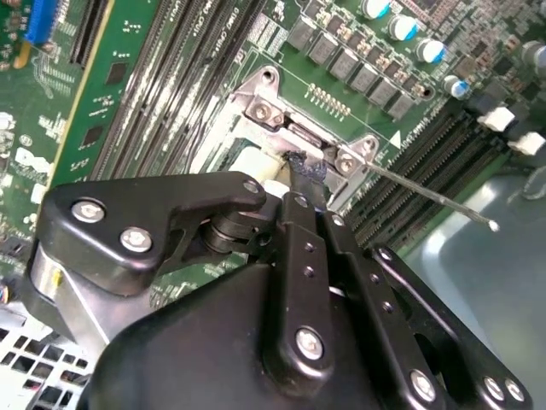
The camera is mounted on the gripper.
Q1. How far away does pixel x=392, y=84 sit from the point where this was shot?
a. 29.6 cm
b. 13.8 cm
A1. b

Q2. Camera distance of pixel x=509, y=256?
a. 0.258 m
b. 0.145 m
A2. b

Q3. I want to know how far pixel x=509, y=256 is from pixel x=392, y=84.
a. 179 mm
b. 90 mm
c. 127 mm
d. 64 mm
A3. b

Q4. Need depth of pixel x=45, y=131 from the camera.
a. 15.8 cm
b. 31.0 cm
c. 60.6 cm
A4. a

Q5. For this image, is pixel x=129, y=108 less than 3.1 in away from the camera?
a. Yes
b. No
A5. b

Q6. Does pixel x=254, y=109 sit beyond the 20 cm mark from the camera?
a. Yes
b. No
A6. b

